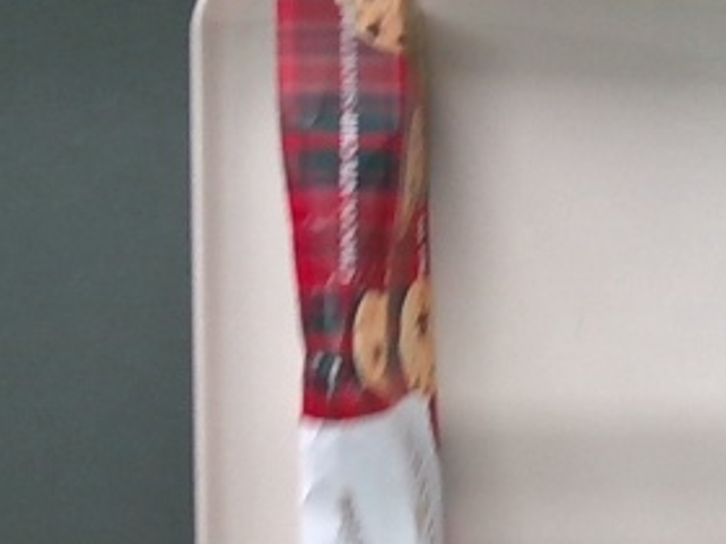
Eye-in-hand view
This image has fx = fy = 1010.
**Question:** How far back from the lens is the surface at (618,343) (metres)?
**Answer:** Around 0.357 metres

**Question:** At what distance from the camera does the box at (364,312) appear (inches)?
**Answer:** Around 11.7 inches

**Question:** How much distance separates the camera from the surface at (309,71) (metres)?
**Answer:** Around 0.303 metres

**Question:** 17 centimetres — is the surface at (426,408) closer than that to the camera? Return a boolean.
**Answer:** False

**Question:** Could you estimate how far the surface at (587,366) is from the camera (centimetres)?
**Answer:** Around 35.8 centimetres

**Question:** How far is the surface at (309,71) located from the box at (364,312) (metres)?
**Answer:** Around 0.072 metres

